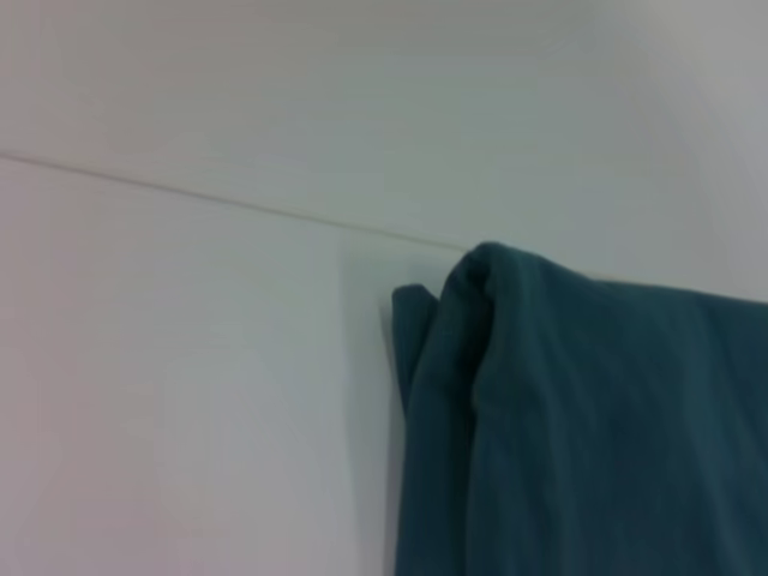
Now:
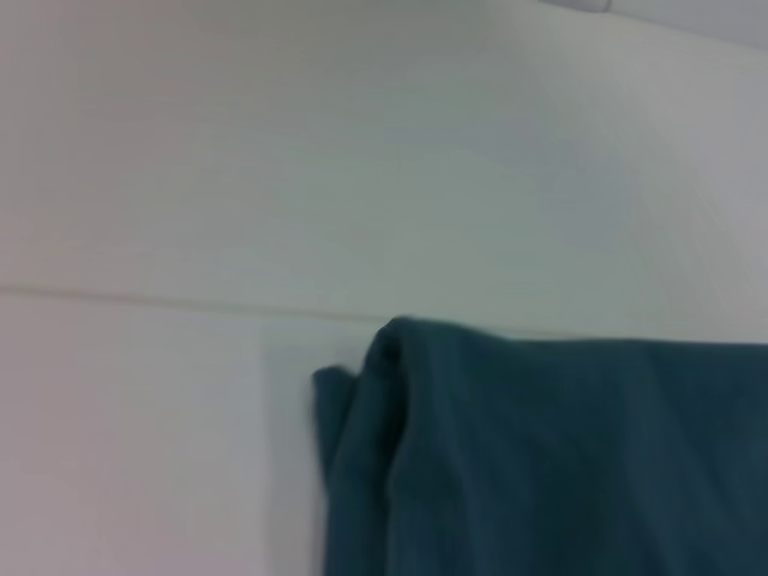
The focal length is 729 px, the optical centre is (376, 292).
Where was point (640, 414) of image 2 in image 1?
[696, 360]
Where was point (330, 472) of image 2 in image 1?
[413, 383]
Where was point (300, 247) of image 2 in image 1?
[374, 168]
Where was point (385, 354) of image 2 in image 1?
[469, 277]
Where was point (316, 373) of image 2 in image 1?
[396, 290]
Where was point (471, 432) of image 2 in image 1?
[547, 359]
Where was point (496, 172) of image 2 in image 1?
[558, 113]
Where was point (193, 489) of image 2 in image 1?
[286, 385]
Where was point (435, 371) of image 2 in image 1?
[522, 297]
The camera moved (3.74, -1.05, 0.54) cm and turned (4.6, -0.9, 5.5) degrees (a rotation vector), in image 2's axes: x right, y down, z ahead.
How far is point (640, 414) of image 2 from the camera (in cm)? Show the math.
Match in image 1: (696, 360)
Lens distortion: small
With the camera's turn undone = (696, 360) rotated by (-4.6, 0.9, -5.5) degrees = (721, 388)
Shift in x = 721 - 640 = 81 px
Pixels from centre = 721 - 376 = 345 px
Depth = (focal length * move right - pixels from centre * move ahead) / shift = (729 * 3.74 - 345 * 0.54) / 81 = (2726.46 - 186.3) / 81 = 2540.16 / 81 = 31.4 cm
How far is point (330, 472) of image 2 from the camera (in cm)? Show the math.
Match in image 1: (413, 383)
Lens distortion: small
With the camera's turn undone = (413, 383) rotated by (-4.6, 0.9, -5.5) degrees = (437, 439)
Shift in x = 437 - 330 = 107 px
Pixels from centre = 437 - 376 = 61 px
Depth = (focal length * move right - pixels from centre * move ahead) / shift = (729 * 3.74 - 61 * 0.54) / 107 = (2726.46 - 32.94) / 107 = 2693.52 / 107 = 25.2 cm
